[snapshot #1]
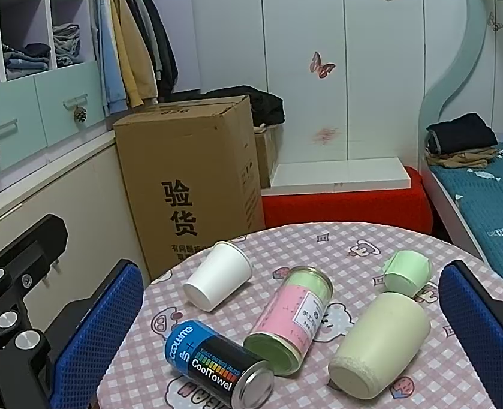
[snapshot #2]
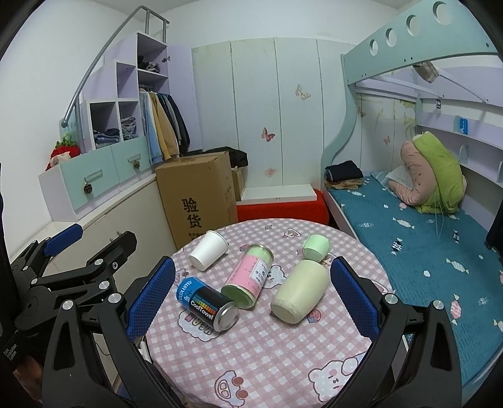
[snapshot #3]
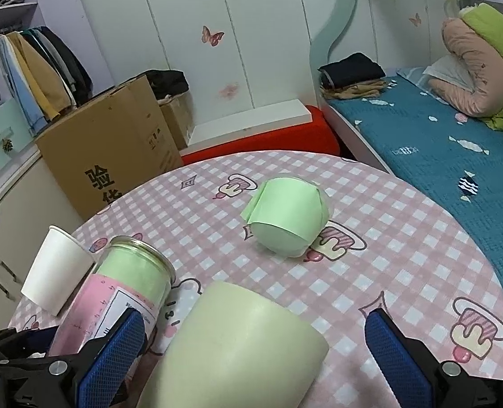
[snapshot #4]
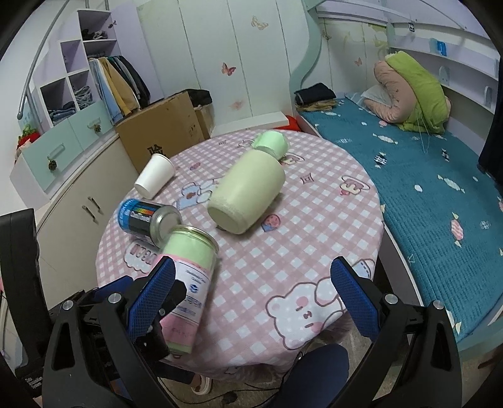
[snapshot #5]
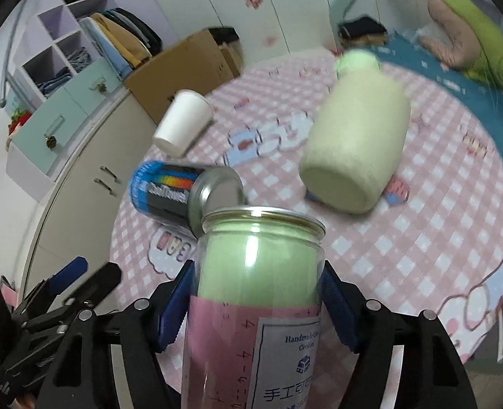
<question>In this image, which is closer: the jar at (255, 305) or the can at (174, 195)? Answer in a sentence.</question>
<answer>Depth-wise, of the jar at (255, 305) and the can at (174, 195), the nearer is the jar.</answer>
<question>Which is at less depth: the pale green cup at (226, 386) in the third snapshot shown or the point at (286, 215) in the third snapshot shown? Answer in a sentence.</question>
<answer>Of the pale green cup at (226, 386) in the third snapshot shown and the point at (286, 215) in the third snapshot shown, the one in front from the camera's view is the pale green cup at (226, 386) in the third snapshot shown.</answer>
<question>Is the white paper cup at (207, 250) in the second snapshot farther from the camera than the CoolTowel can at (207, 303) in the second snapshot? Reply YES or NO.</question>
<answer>YES</answer>
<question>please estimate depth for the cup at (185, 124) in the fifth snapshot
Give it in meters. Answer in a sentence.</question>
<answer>Looking through the camera, the cup at (185, 124) in the fifth snapshot is about 0.28 m away.</answer>
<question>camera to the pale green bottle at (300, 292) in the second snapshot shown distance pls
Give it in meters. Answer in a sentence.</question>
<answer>Seen from the camera, the pale green bottle at (300, 292) in the second snapshot shown lies at a depth of 0.28 m.</answer>
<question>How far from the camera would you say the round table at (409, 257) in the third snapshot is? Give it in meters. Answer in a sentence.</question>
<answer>In camera coordinates, the round table at (409, 257) in the third snapshot has a depth of 0.20 m.</answer>
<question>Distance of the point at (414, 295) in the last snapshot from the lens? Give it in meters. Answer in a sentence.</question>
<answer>Seen from the camera, the point at (414, 295) in the last snapshot lies at a depth of 0.10 m.</answer>
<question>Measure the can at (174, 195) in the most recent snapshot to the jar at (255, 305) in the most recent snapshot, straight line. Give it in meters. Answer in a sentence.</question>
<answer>The can at (174, 195) in the most recent snapshot and the jar at (255, 305) in the most recent snapshot sit about 0.11 m from each other.</answer>
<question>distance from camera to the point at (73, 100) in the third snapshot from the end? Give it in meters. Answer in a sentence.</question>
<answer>The distance from the camera to the point at (73, 100) in the third snapshot from the end is 1.09 m.</answer>
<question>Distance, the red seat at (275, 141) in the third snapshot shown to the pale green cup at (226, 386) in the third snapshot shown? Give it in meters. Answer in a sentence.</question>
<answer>The distance of the red seat at (275, 141) in the third snapshot shown from the pale green cup at (226, 386) in the third snapshot shown is about 1.24 m.</answer>
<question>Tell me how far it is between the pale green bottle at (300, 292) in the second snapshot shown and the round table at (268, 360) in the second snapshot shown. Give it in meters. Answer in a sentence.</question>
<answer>The distance of the pale green bottle at (300, 292) in the second snapshot shown from the round table at (268, 360) in the second snapshot shown is about 0.13 m.</answer>
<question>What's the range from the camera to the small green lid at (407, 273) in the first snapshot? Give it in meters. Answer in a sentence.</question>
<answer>Seen from the camera, the small green lid at (407, 273) in the first snapshot lies at a depth of 0.45 m.</answer>
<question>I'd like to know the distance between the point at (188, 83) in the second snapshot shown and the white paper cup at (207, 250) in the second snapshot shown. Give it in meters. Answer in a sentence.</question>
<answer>Going straight from the point at (188, 83) in the second snapshot shown to the white paper cup at (207, 250) in the second snapshot shown covers 1.62 m.</answer>
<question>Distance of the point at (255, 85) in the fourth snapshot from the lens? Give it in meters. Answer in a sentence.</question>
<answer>From where the picture was taken, the point at (255, 85) in the fourth snapshot is about 1.46 m away.</answer>
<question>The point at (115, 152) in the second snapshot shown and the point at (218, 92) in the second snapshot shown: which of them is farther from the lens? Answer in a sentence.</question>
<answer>Between the point at (115, 152) in the second snapshot shown and the point at (218, 92) in the second snapshot shown, the more distant from the lens is the point at (218, 92) in the second snapshot shown.</answer>
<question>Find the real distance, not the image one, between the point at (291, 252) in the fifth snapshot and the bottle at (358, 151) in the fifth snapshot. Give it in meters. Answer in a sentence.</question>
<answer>The vector from the point at (291, 252) in the fifth snapshot to the bottle at (358, 151) in the fifth snapshot has a length of 0.07 m.</answer>
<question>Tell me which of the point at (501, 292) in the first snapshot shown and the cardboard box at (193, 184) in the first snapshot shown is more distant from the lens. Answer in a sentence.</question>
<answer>Of the point at (501, 292) in the first snapshot shown and the cardboard box at (193, 184) in the first snapshot shown, the more distant from the viewpoint is the cardboard box at (193, 184) in the first snapshot shown.</answer>
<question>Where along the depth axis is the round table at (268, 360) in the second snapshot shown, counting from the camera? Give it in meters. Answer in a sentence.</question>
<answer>The z-distance from the camera to the round table at (268, 360) in the second snapshot shown is 0.23 m.</answer>
